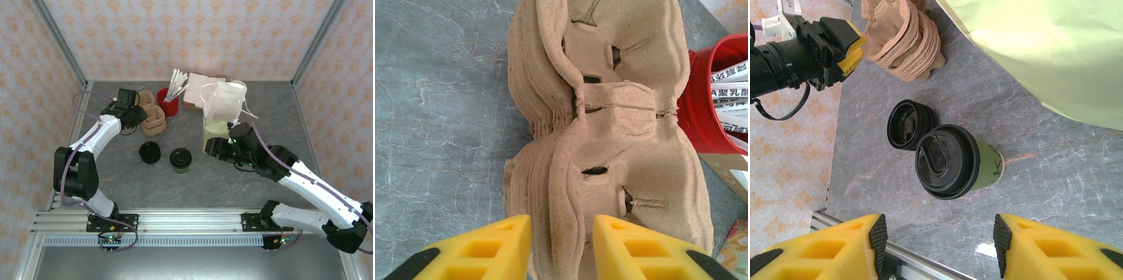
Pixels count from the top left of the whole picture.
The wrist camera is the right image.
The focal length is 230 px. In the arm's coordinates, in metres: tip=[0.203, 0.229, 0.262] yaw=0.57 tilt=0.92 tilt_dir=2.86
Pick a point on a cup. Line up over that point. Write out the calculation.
Cup: at (948, 160)
Where the gripper would land: (1069, 195)
Gap right in the picture ≈ -0.094 m
Gap up in the picture ≈ 0.040 m
Picture right, in the arm's axes = (cos(yaw), sin(yaw)) = (cos(0.57), sin(0.57)) = (0.842, 0.540)
Picture up, in the arm's axes = (-sin(yaw), cos(yaw)) = (-0.540, 0.842)
Move = gap right * picture right + gap up * picture up = -0.094 * (0.842, 0.540) + 0.040 * (-0.540, 0.842) = (-0.101, -0.017) m
Goal = tip + move = (0.203, 0.229) + (-0.101, -0.017) = (0.102, 0.212) m
Length of the move = sqrt((-0.101)^2 + (-0.017)^2) = 0.102 m
Lined up already (within 0.02 m)? 0.102 >= 0.02, so no
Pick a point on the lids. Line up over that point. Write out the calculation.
Lids: at (907, 124)
Where the gripper would land: (1069, 195)
Gap right in the picture ≈ -0.247 m
Gap up in the picture ≈ 0.121 m
Picture right, in the arm's axes = (cos(yaw), sin(yaw)) = (cos(0.57), sin(0.57)) = (0.842, 0.540)
Picture up, in the arm's axes = (-sin(yaw), cos(yaw)) = (-0.540, 0.842)
Move = gap right * picture right + gap up * picture up = -0.247 * (0.842, 0.540) + 0.121 * (-0.540, 0.842) = (-0.273, -0.031) m
Goal = tip + move = (0.203, 0.229) + (-0.273, -0.031) = (-0.070, 0.198) m
Length of the move = sqrt((-0.273)^2 + (-0.031)^2) = 0.275 m
Lined up already (within 0.02 m)? 0.275 >= 0.02, so no
